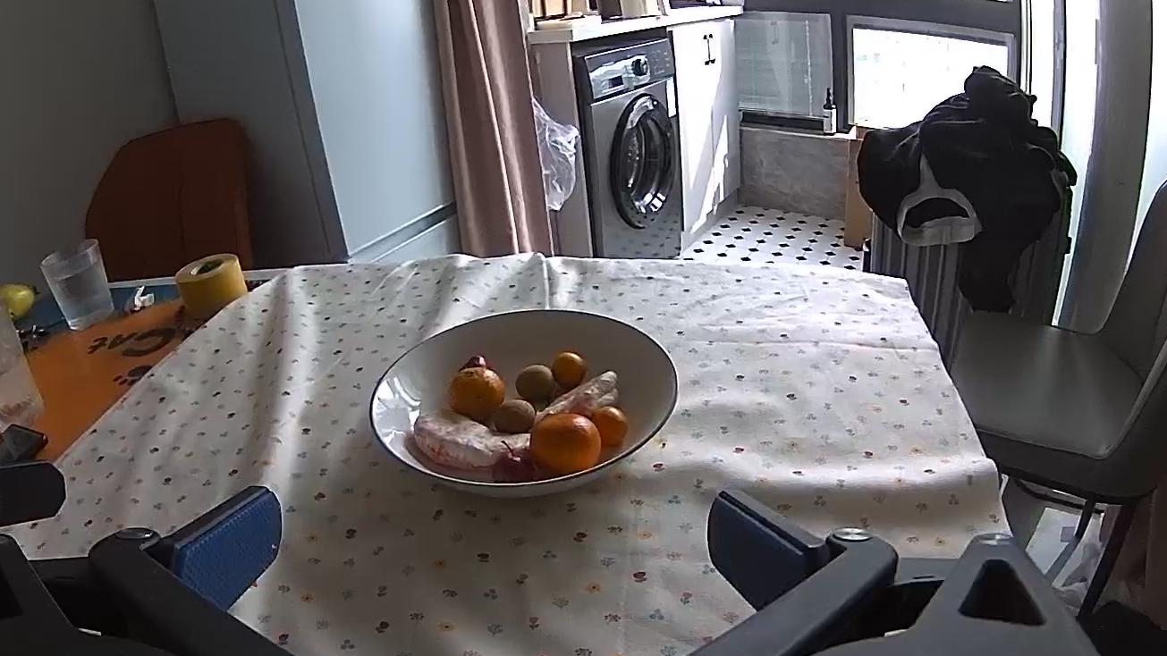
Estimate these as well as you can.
Question: Flicking between left and right images of a stereo camera here, which would appear to jump more: the washer located at 623,84 or the large orange located at 563,439?
Answer: the large orange

Question: Suppose a person claims the washer located at 623,84 is closer to the lens than the large orange located at 563,439. Is that person right or wrong?
Answer: wrong

